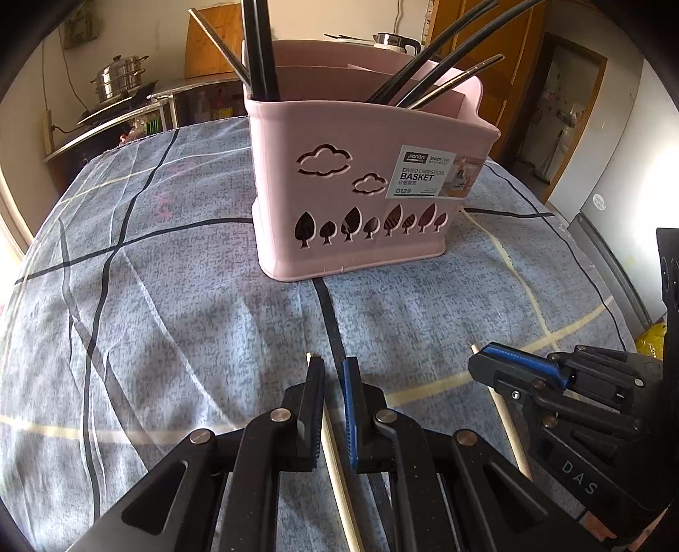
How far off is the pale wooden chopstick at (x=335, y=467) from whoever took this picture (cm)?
10.3 cm.

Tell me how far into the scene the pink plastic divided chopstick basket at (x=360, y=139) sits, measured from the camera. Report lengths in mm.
103 mm.

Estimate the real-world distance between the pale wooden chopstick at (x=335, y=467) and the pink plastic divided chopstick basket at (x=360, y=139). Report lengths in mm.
151 mm.

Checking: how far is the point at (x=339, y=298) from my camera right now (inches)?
6.2 in.

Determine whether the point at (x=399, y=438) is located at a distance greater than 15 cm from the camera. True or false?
False.

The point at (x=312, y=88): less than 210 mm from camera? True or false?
True.

